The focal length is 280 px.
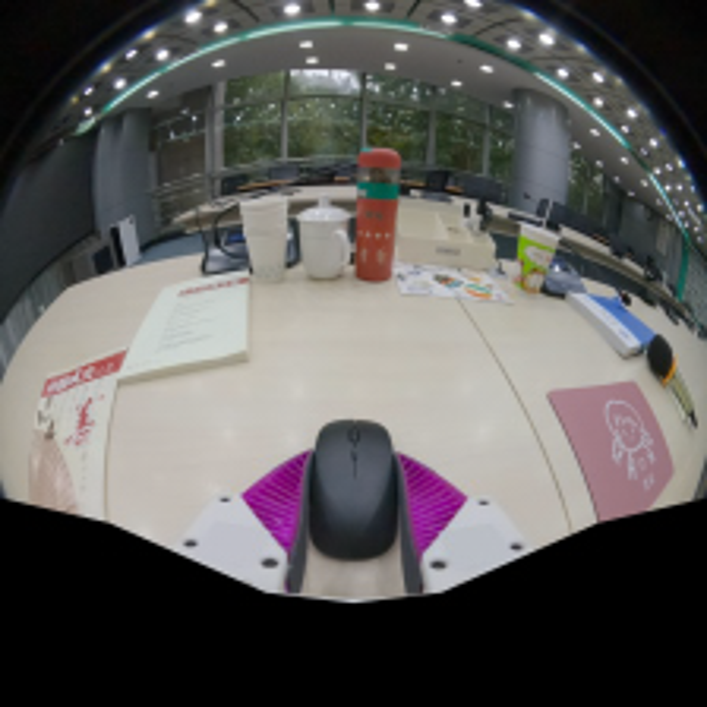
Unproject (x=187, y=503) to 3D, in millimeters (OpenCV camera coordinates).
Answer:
(-127, 115, 157)

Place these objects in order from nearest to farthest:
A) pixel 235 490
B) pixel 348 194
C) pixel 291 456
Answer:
pixel 235 490 → pixel 291 456 → pixel 348 194

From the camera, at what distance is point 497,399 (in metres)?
0.253

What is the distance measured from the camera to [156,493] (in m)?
0.156

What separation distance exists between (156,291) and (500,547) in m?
0.615

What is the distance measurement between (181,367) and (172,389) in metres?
0.029

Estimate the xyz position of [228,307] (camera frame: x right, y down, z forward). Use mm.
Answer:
(-176, -63, 359)

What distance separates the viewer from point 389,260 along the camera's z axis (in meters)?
0.436

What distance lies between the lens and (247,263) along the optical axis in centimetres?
47.9

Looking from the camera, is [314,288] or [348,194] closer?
[314,288]

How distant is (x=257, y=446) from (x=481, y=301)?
15.58 inches

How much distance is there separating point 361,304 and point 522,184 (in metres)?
4.342

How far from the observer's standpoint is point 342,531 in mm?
122

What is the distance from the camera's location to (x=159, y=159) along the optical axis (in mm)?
3082

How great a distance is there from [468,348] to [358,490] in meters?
0.242

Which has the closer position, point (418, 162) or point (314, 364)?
point (314, 364)

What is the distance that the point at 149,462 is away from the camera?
177 mm

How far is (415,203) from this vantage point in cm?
56.3

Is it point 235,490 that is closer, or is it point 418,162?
point 235,490

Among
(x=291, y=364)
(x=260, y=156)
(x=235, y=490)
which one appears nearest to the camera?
(x=235, y=490)

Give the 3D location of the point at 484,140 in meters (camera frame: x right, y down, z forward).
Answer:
(2.637, -4.286, 3.787)

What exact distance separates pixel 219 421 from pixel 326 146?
516.9 centimetres

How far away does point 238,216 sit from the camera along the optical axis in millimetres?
1398
